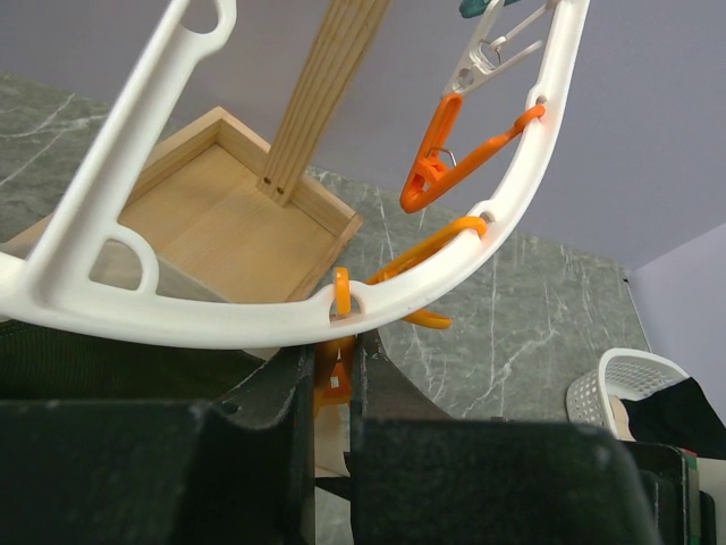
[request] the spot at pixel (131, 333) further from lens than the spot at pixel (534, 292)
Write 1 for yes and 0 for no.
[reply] 0
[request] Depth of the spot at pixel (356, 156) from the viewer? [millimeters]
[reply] Somewhere near 650 millimetres.
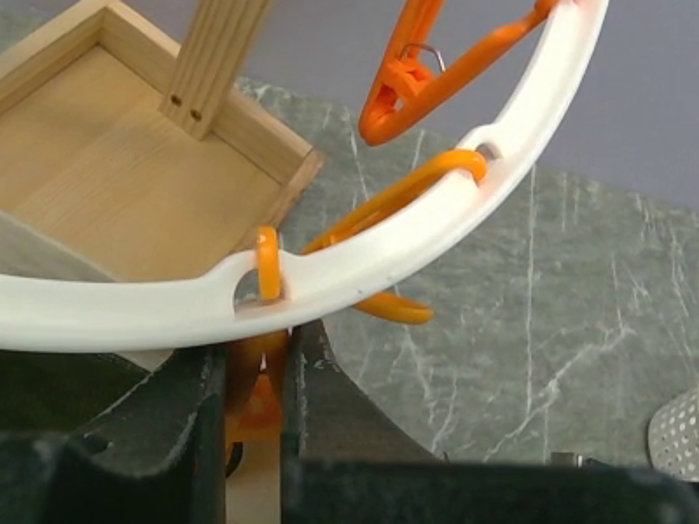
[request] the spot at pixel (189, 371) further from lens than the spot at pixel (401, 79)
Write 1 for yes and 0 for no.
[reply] 0
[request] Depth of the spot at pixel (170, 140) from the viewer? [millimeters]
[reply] Somewhere near 567 millimetres.
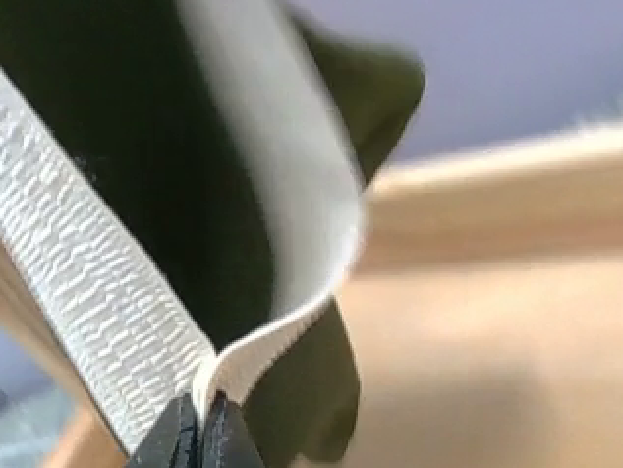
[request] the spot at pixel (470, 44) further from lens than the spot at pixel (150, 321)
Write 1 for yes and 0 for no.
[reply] 1
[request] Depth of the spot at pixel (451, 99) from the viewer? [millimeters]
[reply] Somewhere near 412 millimetres.
